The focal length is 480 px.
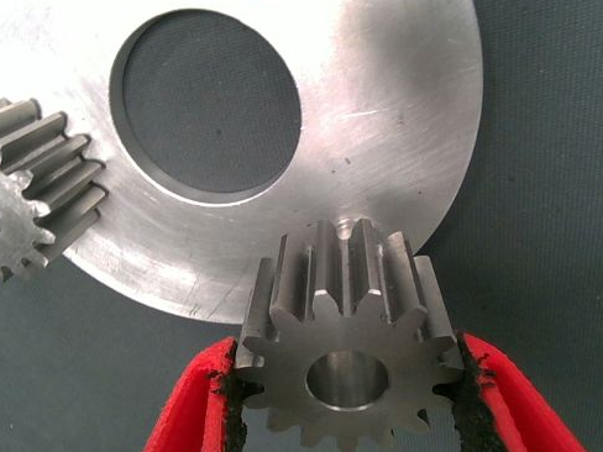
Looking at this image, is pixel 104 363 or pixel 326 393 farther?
pixel 104 363

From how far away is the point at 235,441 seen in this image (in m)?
0.08

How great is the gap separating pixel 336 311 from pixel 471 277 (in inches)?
3.05

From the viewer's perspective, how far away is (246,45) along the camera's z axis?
11.8cm

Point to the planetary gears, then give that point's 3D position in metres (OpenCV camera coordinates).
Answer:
(341, 340), at (0.007, 0.020, 0.083)

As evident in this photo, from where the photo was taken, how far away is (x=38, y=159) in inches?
4.48

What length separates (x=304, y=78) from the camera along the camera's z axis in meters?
0.12

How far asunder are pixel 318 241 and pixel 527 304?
0.08 meters

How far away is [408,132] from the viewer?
0.387 feet

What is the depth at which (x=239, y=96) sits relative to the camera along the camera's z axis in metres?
0.12

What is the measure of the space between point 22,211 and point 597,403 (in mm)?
186

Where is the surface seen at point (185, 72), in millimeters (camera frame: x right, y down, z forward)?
(-30, -40, 124)

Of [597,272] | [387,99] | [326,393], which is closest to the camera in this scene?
[326,393]

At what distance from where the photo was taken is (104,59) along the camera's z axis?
0.12m

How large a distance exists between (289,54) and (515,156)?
2.51 inches

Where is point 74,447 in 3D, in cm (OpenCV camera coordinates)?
(-10.1, 9.9, 20.8)

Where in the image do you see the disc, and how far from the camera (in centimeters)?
[398, 93], 11.4 centimeters

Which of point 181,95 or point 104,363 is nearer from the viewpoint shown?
point 181,95

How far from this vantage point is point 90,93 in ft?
0.41
